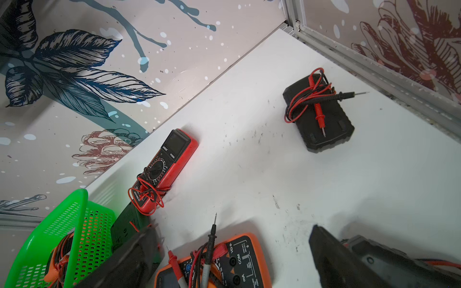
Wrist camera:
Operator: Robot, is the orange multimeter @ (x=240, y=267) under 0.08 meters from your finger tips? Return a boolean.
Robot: false
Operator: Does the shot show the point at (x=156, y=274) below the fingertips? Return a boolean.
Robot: true
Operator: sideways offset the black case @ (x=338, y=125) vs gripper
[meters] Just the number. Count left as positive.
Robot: -0.151
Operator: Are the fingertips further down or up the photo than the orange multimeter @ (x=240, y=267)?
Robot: up
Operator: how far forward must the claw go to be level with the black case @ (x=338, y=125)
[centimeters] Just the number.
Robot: 15.5
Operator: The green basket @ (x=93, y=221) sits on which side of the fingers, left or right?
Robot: left
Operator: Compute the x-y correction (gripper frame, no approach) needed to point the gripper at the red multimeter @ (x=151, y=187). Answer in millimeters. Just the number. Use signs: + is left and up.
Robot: 181, -157
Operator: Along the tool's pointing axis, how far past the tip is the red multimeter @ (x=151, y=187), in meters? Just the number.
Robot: 0.216
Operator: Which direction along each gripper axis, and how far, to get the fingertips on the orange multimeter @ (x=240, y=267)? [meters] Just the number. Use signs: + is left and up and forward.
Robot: -0.011, -0.144, 0.059
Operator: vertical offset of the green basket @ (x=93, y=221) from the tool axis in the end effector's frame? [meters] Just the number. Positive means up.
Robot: -0.226
